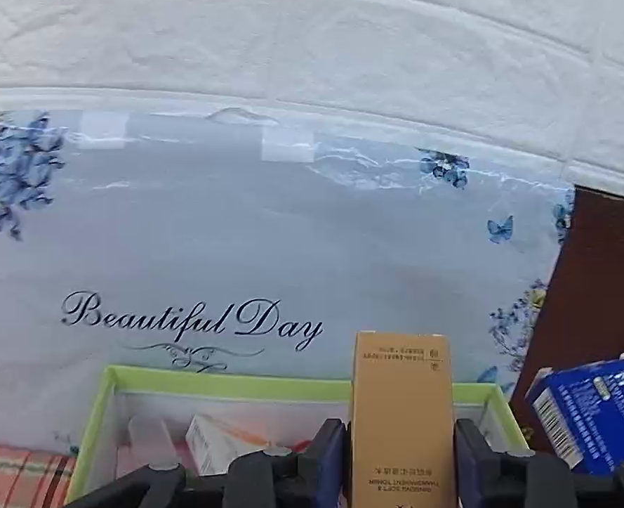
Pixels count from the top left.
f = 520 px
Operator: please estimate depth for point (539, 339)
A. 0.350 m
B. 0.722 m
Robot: A
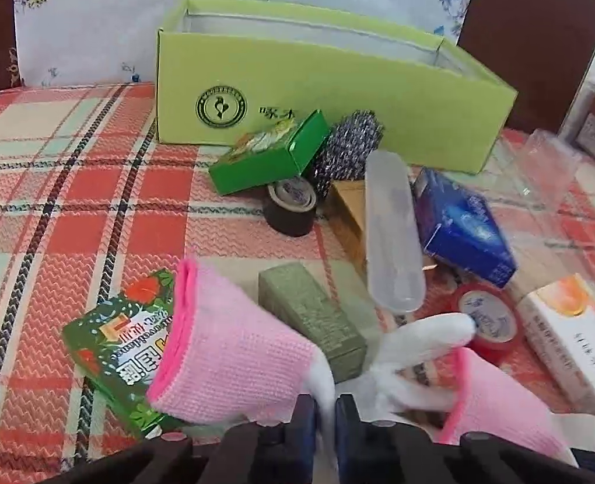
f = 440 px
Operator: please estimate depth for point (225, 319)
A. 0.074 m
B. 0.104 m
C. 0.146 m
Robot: C
